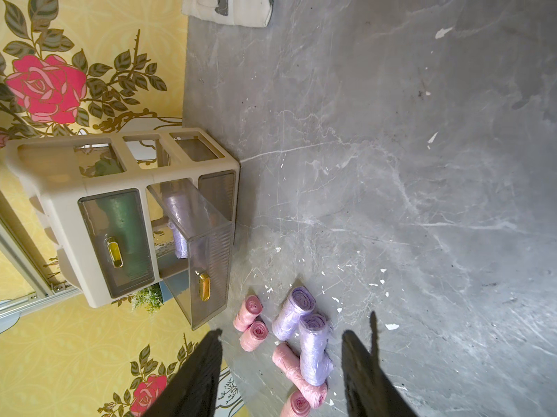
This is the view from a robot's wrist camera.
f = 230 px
Operator: Between pixel (51, 343) and the top drawer at (118, 235), what's closest to the camera?
Robot: top drawer at (118, 235)
Operator: At what distance from the camera does pixel (190, 249) appear (cm)? Just the number.
Robot: 27.9
Operator: Camera distance of pixel (22, 249) (cm)? Just the number.
Robot: 59.2
Operator: I want to know how far the top drawer at (118, 235) is from pixel (10, 258). (in cm) Just the number.
Robot: 51.2
Operator: Estimate the camera's range to pixel (10, 258). (in cm) Just the number.
Robot: 57.8
Operator: Where along the depth axis is pixel (426, 43), counting from the camera (cm)? Just the number.
Robot: 17.8
Operator: Which is nearer in depth, pixel (538, 38) or pixel (379, 174)?
Robot: pixel (538, 38)
Operator: How far is pixel (538, 38) from pixel (379, 174) (cm)? Just the number.
Robot: 12.1
